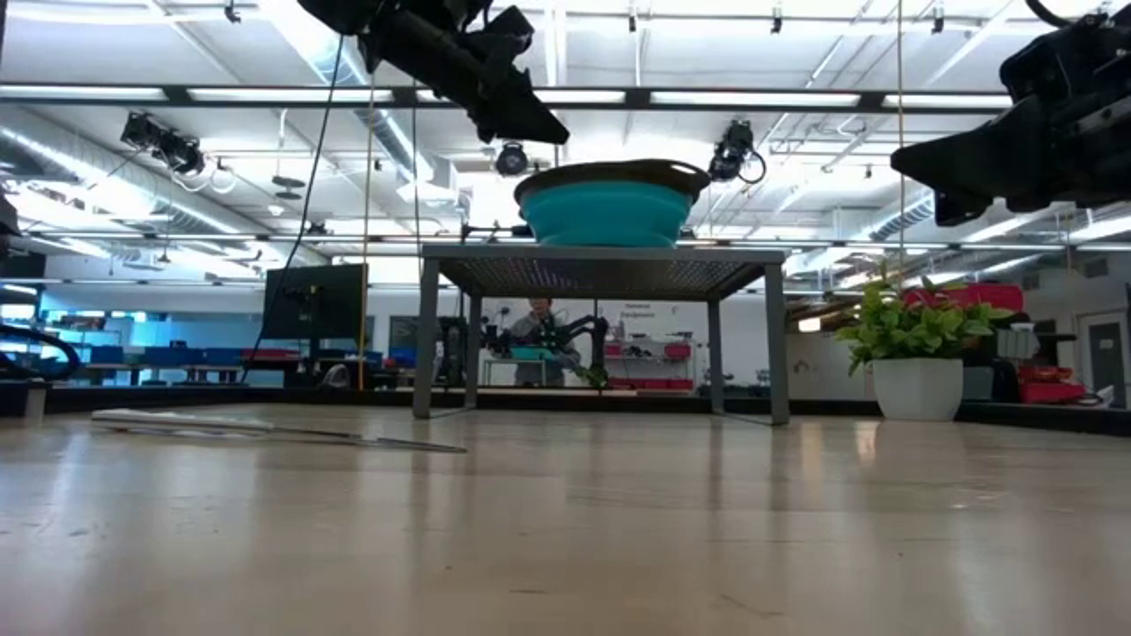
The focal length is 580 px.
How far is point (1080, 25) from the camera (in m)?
0.359
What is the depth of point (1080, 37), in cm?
35.7
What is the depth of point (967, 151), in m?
0.377
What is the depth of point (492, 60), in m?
0.510
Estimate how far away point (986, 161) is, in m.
0.376
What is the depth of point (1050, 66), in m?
0.376
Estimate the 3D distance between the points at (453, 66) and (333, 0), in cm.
12.0
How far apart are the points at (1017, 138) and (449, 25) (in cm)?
51.4
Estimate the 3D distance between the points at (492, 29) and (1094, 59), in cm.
47.4
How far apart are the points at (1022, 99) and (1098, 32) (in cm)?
6.3
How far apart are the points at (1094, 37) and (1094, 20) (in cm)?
1.8
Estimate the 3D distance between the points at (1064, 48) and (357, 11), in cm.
55.5
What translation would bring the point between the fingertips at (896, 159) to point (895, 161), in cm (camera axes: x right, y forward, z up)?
-0.1, 0.1, -0.1
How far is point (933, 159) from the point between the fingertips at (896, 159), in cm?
2.2
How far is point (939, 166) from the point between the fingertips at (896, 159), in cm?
2.6
